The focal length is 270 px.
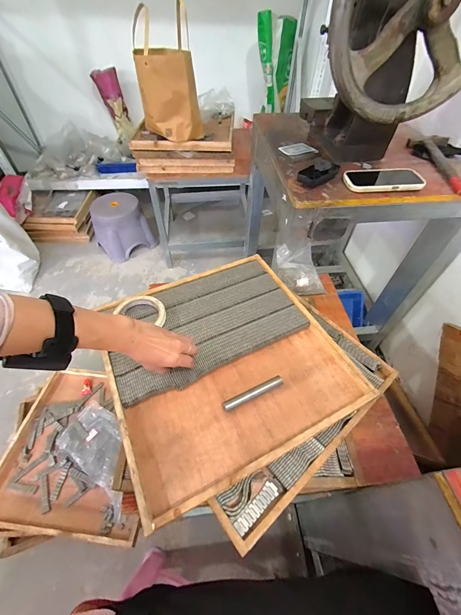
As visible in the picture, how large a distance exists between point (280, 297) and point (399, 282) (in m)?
0.597

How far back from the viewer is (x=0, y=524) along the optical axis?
0.635m

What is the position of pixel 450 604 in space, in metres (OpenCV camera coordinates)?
(0.216, 0.291, 0.265)

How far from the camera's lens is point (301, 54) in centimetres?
163.6

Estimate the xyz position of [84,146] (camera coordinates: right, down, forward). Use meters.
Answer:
(-0.934, -1.029, 1.725)

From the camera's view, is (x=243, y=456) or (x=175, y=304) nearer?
(x=243, y=456)

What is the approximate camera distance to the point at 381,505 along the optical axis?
1.239 feet

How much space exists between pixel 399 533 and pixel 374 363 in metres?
0.262

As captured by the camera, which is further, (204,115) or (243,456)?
(204,115)

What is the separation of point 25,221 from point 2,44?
2.951 feet

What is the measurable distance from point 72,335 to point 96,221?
1.362 meters

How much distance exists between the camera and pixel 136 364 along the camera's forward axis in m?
0.493

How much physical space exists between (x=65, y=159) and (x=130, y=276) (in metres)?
0.952

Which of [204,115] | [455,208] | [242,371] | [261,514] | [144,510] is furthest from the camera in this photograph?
[204,115]

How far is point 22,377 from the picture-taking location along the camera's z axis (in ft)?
3.568

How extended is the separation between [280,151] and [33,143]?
194.3 cm

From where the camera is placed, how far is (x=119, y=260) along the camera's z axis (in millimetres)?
1559

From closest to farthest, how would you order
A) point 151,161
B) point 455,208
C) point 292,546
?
point 455,208 < point 292,546 < point 151,161

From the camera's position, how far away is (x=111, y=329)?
35.2 cm

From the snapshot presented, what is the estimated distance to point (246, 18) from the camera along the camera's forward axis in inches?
65.29

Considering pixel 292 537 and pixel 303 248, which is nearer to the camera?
pixel 303 248

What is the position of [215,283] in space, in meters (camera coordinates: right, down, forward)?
(-0.033, -0.054, 0.610)

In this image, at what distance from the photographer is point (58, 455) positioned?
726mm
